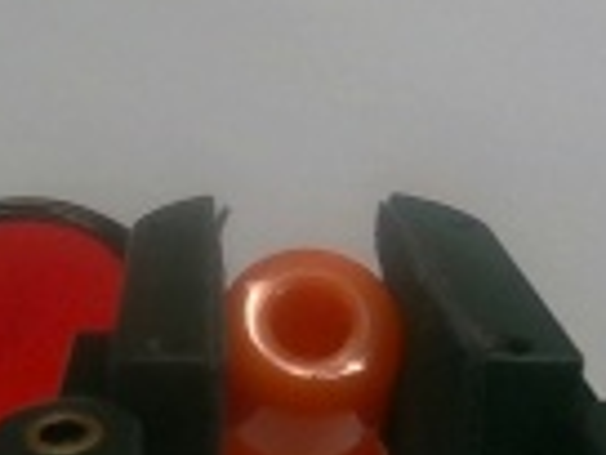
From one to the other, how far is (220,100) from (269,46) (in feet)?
0.092

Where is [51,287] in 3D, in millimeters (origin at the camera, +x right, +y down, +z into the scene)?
(-51, 12, 192)

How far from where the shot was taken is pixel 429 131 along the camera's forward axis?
0.815 feet

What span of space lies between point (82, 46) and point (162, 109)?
0.039 m

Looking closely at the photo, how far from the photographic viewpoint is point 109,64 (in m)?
0.268

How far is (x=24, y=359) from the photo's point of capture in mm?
180

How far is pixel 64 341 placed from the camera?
0.183m

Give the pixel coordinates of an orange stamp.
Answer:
(305, 399)

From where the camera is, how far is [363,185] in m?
0.234

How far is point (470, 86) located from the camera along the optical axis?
26.2 cm

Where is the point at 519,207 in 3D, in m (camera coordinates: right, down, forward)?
(0.049, -0.005, 0.229)

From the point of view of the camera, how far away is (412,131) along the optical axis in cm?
24.8

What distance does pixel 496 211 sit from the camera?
0.747 feet

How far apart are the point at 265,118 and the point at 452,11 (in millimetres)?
75
